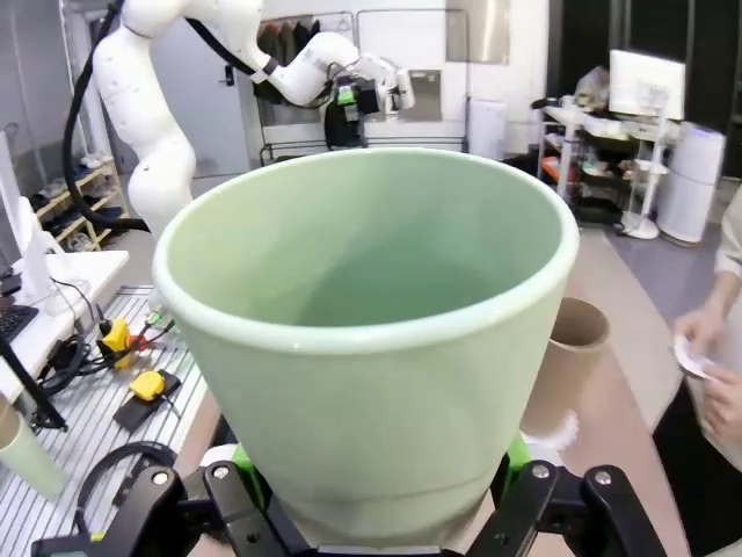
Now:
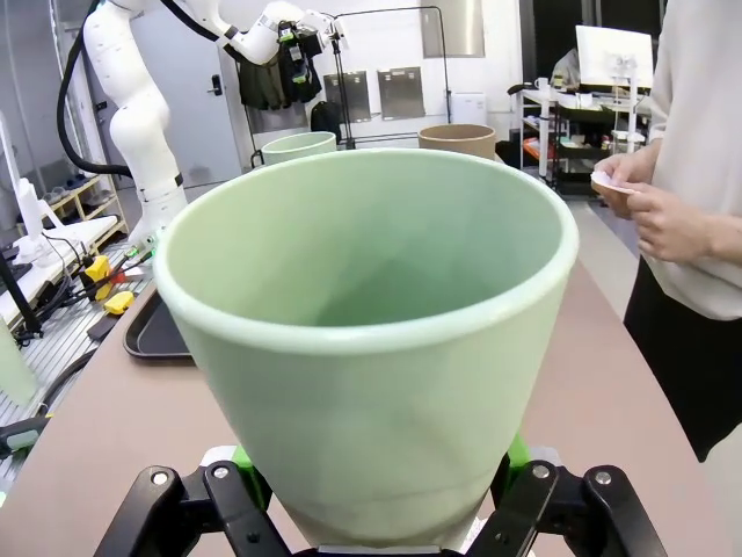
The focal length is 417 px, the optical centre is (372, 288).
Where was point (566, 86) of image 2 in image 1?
[589, 105]
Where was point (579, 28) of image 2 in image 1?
[613, 53]
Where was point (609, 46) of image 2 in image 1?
[642, 75]
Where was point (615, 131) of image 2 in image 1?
[637, 161]
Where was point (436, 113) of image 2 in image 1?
[453, 118]
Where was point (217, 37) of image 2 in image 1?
[253, 72]
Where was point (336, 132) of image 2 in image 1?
[350, 132]
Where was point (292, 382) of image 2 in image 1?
on the gripper
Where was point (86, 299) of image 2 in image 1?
[105, 369]
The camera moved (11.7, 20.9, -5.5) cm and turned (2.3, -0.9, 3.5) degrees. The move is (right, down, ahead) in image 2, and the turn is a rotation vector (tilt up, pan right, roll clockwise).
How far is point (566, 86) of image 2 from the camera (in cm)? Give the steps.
In image 1: (589, 105)
Lens distortion: too large to triangulate
Depth by eye ~ 300.4 cm
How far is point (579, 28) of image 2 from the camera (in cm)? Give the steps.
In image 1: (613, 53)
Lens distortion: too large to triangulate
Depth by eye ~ 212.5 cm
